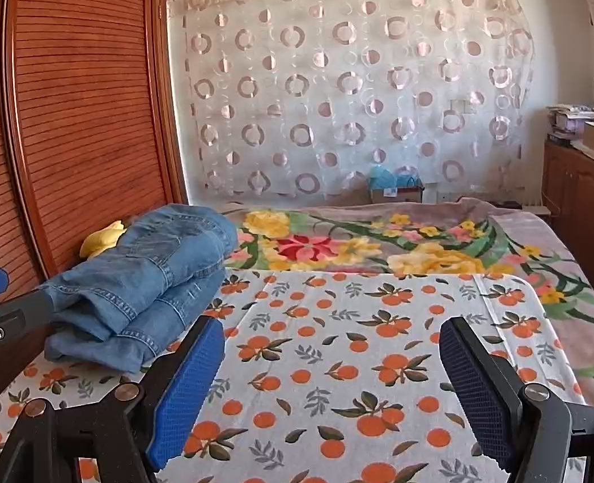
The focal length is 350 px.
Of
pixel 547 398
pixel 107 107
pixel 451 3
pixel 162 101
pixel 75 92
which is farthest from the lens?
pixel 451 3

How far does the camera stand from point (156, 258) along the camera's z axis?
406mm

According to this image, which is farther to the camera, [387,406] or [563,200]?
[563,200]

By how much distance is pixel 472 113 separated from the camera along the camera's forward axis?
1.79m

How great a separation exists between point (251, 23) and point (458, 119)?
1401 mm

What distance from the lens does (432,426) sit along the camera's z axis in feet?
0.92

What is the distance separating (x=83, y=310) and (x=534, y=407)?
14.67 inches

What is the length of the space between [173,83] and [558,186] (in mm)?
2545

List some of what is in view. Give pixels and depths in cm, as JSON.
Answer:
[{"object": "grey floral blanket", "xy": [391, 241], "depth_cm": 120.2}]

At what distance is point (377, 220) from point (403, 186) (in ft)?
2.25

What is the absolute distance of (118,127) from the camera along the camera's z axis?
104.9cm

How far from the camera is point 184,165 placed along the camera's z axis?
2363 mm

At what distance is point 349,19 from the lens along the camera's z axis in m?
1.74

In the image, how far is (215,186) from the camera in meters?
2.37

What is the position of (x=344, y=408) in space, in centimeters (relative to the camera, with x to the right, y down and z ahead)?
(4.4, 16.7, 32.0)

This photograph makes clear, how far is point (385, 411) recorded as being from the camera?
1.005ft

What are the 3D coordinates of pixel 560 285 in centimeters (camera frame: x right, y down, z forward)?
(77.3, 13.9, 81.7)

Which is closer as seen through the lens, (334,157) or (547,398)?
(547,398)
